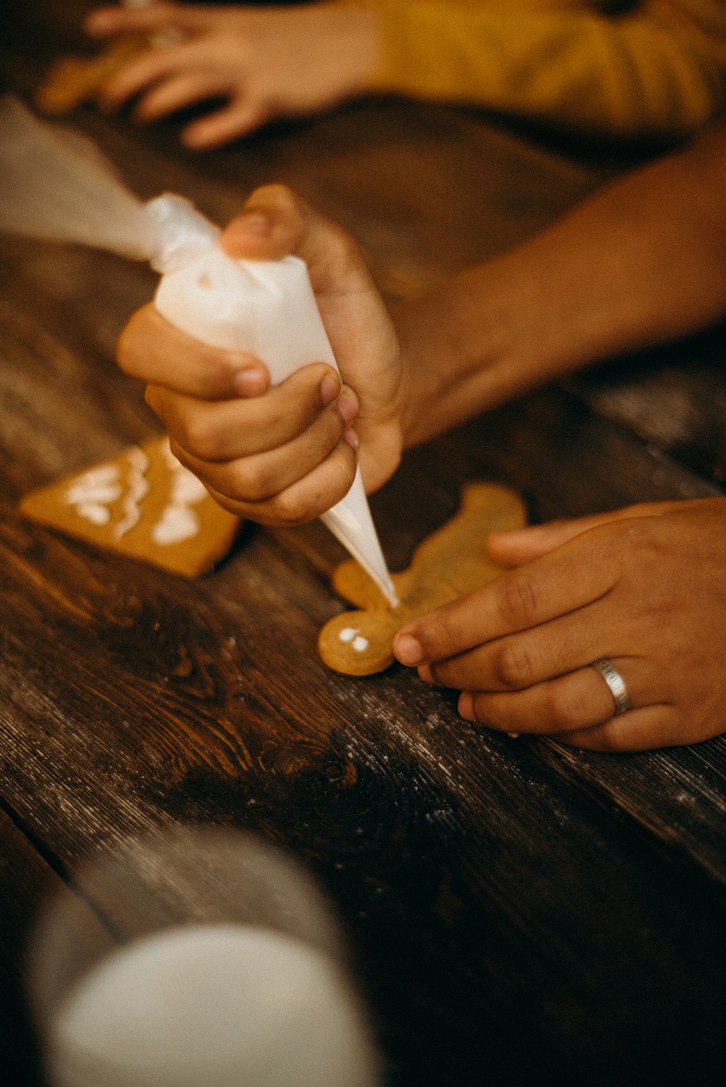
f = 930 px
Q: Can you tell how far the piping bag tip is from the camera? (Unit: mm)
A: 297 millimeters
